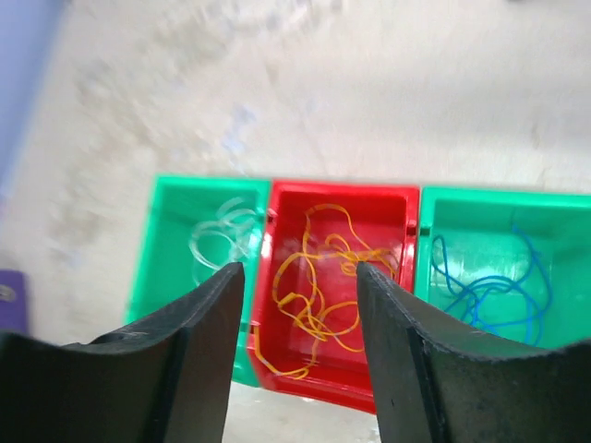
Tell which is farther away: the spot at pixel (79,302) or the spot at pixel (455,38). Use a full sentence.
Comparing the spot at pixel (455,38) and the spot at pixel (79,302), the more distant object is the spot at pixel (79,302).
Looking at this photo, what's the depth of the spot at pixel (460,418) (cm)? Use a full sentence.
The z-distance from the camera to the spot at pixel (460,418) is 5.9 cm.
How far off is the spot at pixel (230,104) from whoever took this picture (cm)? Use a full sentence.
The spot at pixel (230,104) appears at a camera distance of 43.3 cm.
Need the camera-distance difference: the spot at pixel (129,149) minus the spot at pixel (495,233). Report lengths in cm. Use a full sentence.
How much farther the spot at pixel (129,149) is than the spot at pixel (495,233) from the camera: 14.7 cm.
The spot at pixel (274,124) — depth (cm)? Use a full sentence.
Measured from the camera, the spot at pixel (274,124) is 40.9 cm away.
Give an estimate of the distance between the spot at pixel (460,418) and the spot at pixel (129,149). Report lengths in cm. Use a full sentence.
The straight-line distance between the spot at pixel (460,418) and the spot at pixel (129,149) is 49.3 cm.
